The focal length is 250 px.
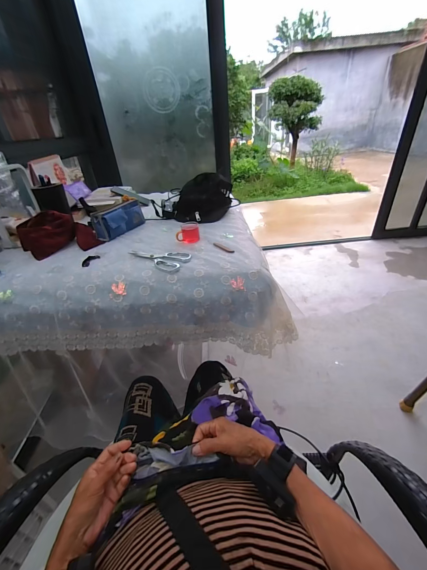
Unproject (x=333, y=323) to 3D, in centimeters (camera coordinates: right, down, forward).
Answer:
(71.3, 22.9, 145.6)

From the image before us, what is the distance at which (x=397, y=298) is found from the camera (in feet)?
5.23

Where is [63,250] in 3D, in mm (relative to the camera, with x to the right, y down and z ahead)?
(-461, -106, 756)

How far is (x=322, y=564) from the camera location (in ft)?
1.00

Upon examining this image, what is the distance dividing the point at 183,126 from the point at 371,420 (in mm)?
2128

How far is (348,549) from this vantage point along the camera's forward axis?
12.27 inches

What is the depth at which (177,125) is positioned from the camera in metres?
1.85

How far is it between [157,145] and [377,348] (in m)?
2.07

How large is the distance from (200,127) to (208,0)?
64.1 cm

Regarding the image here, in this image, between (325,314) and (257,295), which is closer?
(257,295)

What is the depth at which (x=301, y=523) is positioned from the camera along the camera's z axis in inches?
13.70

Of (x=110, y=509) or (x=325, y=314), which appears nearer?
(x=110, y=509)

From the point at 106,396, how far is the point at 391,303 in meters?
1.73

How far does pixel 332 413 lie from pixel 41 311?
1.10m

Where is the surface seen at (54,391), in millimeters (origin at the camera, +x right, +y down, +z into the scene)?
(-714, 476, 1102)

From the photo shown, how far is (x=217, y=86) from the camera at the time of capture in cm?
168.8

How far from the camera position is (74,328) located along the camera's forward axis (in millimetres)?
613

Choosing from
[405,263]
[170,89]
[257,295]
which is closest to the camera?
[257,295]

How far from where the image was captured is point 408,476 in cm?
33.1

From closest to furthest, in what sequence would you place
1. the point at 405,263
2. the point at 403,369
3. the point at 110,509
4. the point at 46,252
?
the point at 110,509, the point at 46,252, the point at 403,369, the point at 405,263

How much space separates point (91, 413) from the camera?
0.72 metres

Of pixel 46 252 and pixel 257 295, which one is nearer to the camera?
pixel 257 295

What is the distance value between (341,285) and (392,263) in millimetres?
532
